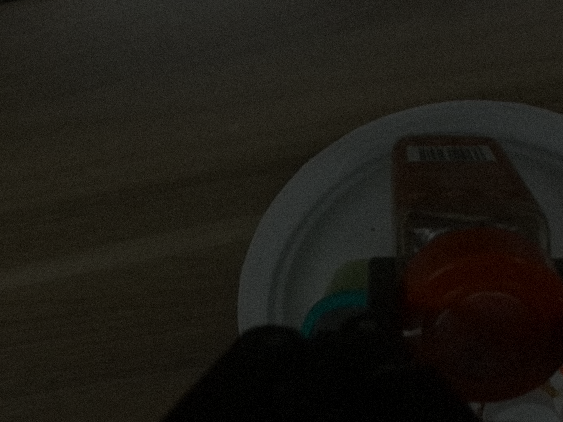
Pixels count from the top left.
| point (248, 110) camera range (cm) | 28 |
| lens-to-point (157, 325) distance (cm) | 32 |
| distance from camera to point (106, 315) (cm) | 32 |
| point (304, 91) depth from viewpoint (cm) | 27 |
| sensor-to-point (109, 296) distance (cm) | 32 |
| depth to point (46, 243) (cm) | 32 |
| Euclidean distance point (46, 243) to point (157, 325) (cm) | 7 |
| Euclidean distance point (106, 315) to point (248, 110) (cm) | 13 |
